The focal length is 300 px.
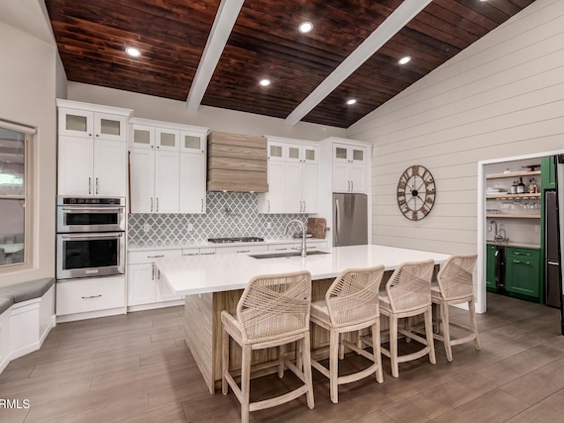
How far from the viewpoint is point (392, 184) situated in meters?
5.51

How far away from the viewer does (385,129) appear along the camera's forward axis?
5642 millimetres

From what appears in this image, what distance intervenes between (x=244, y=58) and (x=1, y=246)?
11.5ft

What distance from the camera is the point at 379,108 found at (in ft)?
18.9

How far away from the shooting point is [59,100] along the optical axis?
3.51 meters

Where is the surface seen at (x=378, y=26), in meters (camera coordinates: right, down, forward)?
(1.17, -2.25, 3.73)

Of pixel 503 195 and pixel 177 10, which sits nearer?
pixel 177 10

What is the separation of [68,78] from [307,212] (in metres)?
4.20

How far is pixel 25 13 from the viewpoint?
9.44 ft

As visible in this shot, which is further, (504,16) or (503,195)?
(503,195)

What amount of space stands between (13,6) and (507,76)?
5.47 meters

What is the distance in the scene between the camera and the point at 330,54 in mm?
4193

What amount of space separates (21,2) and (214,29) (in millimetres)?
1754

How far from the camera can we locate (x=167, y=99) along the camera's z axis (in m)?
4.86

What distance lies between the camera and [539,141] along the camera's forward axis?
3.61 m

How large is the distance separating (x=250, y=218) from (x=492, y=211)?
4.26 m

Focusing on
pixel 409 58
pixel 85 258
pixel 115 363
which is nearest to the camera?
pixel 115 363

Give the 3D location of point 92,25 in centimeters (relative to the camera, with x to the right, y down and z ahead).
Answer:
(-204, -201, 325)

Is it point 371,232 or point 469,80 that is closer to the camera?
point 469,80

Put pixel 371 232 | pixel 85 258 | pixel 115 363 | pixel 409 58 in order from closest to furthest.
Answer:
pixel 115 363, pixel 85 258, pixel 409 58, pixel 371 232

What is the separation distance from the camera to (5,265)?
10.1ft

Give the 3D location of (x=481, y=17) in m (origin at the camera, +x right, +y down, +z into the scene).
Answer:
(2.48, -2.42, 3.85)

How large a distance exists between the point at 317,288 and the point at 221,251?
91.9 inches
